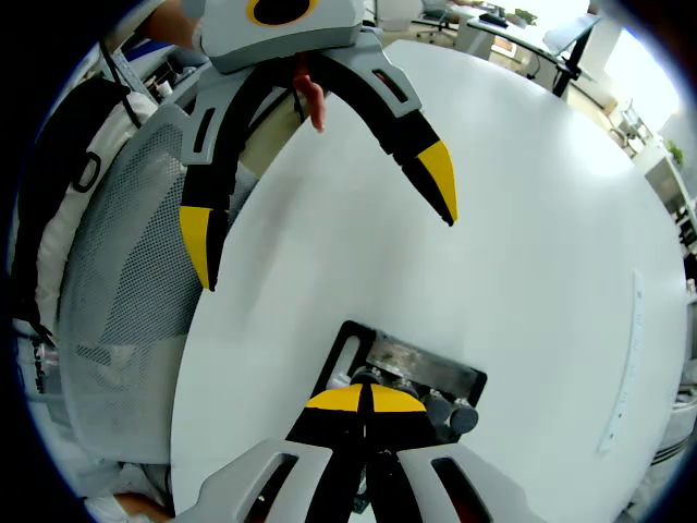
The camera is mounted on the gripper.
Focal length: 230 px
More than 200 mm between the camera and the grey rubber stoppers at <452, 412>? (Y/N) N.
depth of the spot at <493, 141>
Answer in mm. 238 mm.
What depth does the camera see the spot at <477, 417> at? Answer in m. 0.112 m.
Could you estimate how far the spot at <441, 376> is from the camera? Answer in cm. 14.0 cm.
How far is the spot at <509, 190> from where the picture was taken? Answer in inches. 8.6 in.
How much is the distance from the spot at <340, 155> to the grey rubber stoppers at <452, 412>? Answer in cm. 27.0 cm.
